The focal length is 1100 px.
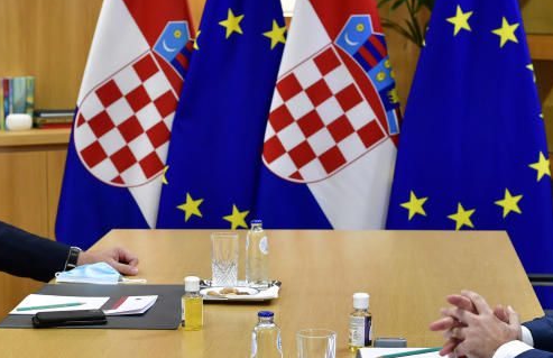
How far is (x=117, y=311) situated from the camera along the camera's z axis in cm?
247

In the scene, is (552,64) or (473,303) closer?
(473,303)

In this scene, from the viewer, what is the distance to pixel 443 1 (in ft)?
14.5

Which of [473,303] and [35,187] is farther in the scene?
[35,187]

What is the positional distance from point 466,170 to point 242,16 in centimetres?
112

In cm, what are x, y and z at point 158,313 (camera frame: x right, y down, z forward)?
(-27, 30, 248)

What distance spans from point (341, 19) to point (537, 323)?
243 cm

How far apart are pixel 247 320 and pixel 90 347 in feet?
1.25

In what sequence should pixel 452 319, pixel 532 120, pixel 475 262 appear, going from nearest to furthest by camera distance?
1. pixel 452 319
2. pixel 475 262
3. pixel 532 120

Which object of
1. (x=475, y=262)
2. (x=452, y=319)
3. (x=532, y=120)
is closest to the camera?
(x=452, y=319)

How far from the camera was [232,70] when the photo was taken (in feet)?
15.0

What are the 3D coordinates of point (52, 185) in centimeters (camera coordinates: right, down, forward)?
(-103, 3, 500)

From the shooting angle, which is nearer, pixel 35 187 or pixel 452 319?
pixel 452 319

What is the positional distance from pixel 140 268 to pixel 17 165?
209cm

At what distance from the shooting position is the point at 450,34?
4403mm

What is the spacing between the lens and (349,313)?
8.08 feet

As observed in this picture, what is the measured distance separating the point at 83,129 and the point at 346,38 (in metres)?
1.15

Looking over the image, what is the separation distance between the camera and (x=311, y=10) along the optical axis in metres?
4.52

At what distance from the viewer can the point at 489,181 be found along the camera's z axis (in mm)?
4323

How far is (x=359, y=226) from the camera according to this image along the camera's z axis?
4506mm

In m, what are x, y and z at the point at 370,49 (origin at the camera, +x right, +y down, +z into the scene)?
(0.38, -0.53, 4.53)

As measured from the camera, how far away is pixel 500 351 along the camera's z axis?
1.94 m

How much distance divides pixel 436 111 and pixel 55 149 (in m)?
1.76
